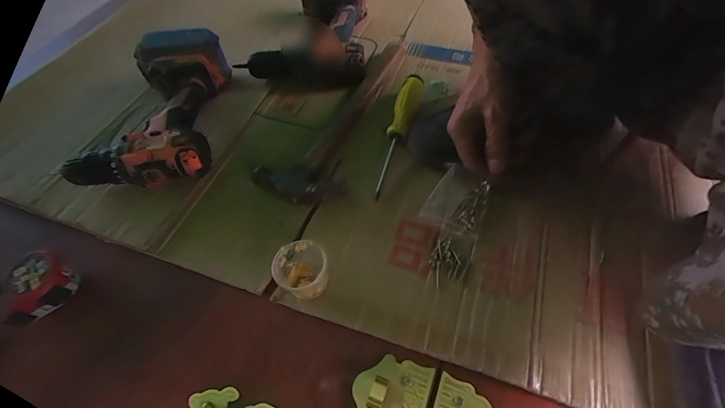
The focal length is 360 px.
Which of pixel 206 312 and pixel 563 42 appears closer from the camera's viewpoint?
pixel 563 42

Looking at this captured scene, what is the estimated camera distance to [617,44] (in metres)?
0.285

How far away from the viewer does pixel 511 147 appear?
0.386 metres

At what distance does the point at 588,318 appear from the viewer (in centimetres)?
34.8

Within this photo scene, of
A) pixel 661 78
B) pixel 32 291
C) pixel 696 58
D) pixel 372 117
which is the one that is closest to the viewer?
pixel 696 58

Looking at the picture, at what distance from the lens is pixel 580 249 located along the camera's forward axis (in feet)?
1.274

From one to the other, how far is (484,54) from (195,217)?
0.366m

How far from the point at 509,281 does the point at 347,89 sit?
354mm

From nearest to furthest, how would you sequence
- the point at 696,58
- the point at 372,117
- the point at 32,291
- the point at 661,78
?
1. the point at 696,58
2. the point at 661,78
3. the point at 32,291
4. the point at 372,117

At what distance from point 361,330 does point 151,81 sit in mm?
420

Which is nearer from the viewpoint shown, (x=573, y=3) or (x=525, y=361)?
(x=573, y=3)

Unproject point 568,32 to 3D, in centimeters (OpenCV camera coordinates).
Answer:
(16.5, -13.8, 29.0)

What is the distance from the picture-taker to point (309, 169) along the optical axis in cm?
44.4

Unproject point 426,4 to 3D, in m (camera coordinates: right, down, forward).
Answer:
(0.125, -0.386, 0.698)

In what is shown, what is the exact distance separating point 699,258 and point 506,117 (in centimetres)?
19.7

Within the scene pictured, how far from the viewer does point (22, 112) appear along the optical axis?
57.9 centimetres

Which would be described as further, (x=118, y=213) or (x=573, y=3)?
(x=118, y=213)

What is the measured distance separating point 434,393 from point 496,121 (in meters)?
0.267

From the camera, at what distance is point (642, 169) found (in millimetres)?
440

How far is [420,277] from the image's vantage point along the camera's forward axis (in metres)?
0.377

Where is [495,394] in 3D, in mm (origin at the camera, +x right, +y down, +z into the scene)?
(116, 168, 317)

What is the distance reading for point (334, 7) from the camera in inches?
23.52

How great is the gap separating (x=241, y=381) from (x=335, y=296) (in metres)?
0.114
